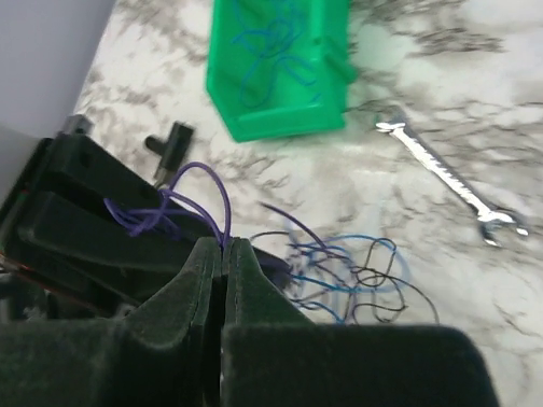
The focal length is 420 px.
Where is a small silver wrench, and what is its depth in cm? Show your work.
Pixel: (491, 216)
Endpoints: (392, 119), (500, 226)
Apparent size = sqrt((500 - 392)^2 + (226 - 119)^2) = 152 px
Actual size ≈ 12.0 cm
Distance from the camera = focal length * actual size / apparent size = 420 * 12.0 / 152 = 33.2 cm
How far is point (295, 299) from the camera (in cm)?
39.7
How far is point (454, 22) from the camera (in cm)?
35.1
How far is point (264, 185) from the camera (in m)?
0.44
